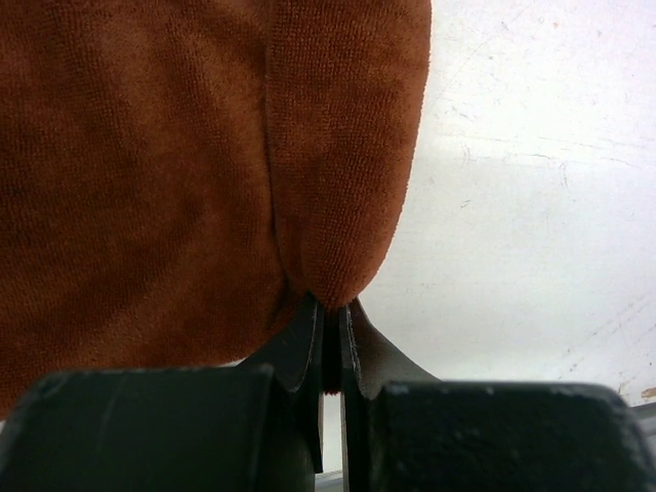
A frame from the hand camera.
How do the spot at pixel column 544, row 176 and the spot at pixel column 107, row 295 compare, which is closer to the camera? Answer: The spot at pixel column 107, row 295.
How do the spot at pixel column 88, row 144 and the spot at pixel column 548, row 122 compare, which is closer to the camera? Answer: The spot at pixel column 88, row 144.
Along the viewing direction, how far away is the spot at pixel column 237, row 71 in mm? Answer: ~138 mm.
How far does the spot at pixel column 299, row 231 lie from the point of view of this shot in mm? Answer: ~143 mm.
